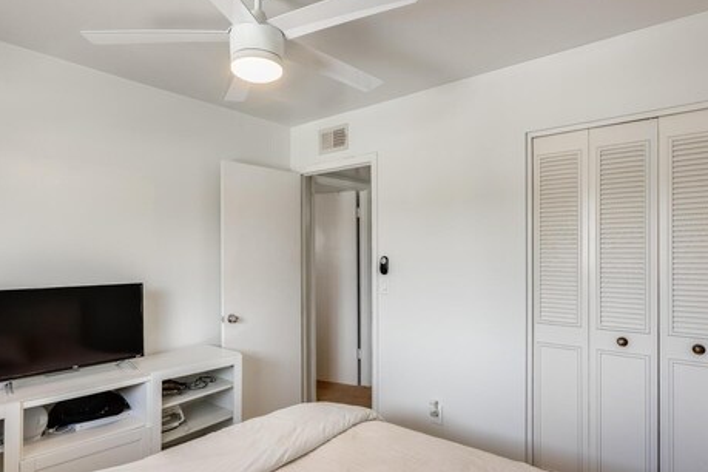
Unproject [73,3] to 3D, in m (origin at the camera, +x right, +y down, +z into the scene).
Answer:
(-1.19, -0.98, 1.85)

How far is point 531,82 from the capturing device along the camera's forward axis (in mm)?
2494

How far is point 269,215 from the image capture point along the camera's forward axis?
127 inches

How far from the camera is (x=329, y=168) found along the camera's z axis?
344 cm

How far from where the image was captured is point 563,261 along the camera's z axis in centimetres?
237

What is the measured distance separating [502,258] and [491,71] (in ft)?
3.58

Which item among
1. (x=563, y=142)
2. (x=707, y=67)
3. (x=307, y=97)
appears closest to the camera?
(x=707, y=67)

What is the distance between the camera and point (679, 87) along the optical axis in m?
2.09

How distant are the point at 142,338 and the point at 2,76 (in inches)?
58.8

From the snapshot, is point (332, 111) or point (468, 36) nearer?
point (468, 36)

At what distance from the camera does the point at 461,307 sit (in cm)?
268

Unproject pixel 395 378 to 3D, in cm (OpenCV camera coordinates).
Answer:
(28, 98, 296)

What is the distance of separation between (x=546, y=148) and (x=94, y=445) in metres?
2.75

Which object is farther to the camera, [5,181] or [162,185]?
[162,185]

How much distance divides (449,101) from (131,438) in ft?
8.59

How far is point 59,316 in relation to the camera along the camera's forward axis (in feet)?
6.91

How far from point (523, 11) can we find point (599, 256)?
1231mm

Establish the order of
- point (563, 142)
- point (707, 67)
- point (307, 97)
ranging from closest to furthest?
point (707, 67), point (563, 142), point (307, 97)

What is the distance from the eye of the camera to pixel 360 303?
14.4ft

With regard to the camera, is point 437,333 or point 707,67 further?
point 437,333

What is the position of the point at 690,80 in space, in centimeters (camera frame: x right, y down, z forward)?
(151, -69, 206)

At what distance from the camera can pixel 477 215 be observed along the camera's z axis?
8.71 feet

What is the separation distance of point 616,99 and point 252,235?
90.8 inches
